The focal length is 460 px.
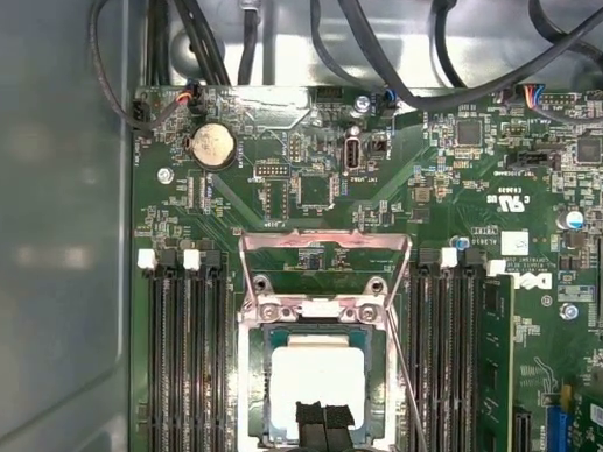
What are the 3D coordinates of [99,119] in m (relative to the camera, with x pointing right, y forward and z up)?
(-0.086, 0.196, 0.045)

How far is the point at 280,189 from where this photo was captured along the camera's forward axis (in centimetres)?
22.6

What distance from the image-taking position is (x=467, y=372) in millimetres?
218

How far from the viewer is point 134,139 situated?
0.227m

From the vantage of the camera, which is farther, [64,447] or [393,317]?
[393,317]

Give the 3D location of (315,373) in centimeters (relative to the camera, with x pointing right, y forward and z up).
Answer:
(0.7, 21.2, -6.9)

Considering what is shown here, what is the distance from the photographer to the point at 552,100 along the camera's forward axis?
22.7cm

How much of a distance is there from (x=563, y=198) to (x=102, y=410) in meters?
0.237

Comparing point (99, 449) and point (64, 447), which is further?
point (99, 449)

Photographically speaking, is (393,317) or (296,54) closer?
(393,317)

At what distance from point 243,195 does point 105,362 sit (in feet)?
0.325

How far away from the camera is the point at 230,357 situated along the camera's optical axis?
0.220 m

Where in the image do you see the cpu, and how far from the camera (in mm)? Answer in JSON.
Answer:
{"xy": [317, 373], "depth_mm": 212}

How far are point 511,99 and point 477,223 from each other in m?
0.062

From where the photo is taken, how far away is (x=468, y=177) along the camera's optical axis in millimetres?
226

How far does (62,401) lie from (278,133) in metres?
0.147

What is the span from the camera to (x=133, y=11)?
0.753ft

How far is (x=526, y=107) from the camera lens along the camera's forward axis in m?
0.227
